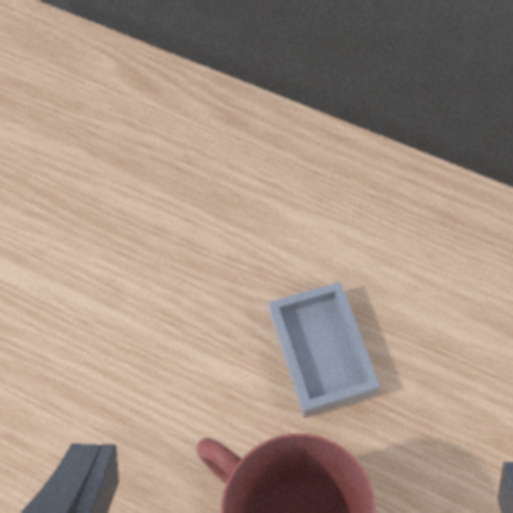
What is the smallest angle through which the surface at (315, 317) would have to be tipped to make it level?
0°.

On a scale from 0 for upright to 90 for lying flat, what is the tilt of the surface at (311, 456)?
4°.

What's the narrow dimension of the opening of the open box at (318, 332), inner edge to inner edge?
3.7 centimeters.

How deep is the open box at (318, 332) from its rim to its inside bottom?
1.2 centimeters.

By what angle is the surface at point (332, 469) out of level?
86°.

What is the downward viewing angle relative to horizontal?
63°.

